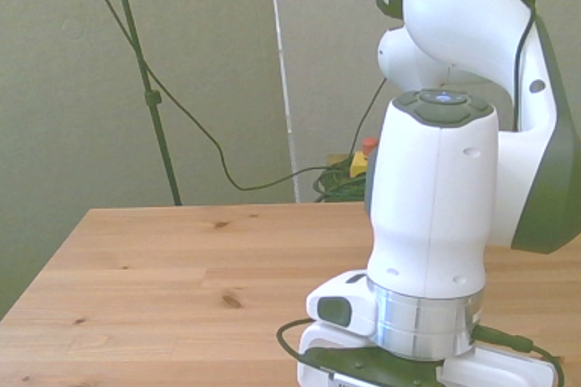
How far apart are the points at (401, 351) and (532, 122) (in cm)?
23.3
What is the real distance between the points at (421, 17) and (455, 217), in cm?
29.0
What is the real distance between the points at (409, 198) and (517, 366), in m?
0.143
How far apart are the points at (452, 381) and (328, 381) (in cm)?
10.8
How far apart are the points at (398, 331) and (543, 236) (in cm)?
14.4
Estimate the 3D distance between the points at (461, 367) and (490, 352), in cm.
2.4
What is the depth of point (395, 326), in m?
0.420
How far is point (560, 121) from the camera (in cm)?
49.8
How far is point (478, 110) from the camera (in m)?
0.389
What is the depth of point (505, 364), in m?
0.421
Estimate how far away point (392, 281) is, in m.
0.413
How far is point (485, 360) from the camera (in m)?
0.426
